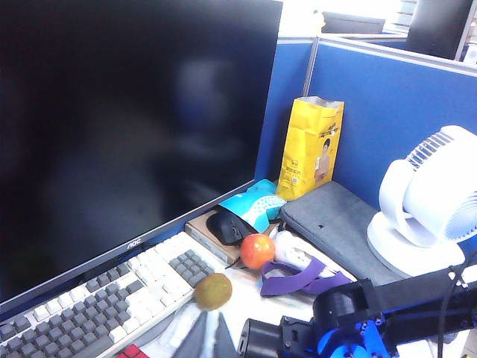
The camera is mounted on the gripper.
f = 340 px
Input: Is it wrong to say that the orange ball sits left of the white fan from the camera's point of view?
Output: no
Input: After turning this image a quarter turn clockwise, is the white fan below or above the orange ball?
Output: below
Input: If the hand sits mid-frame, which side of it, left or right, has more room to spare because of the keyboard @ 93,320?
Output: right
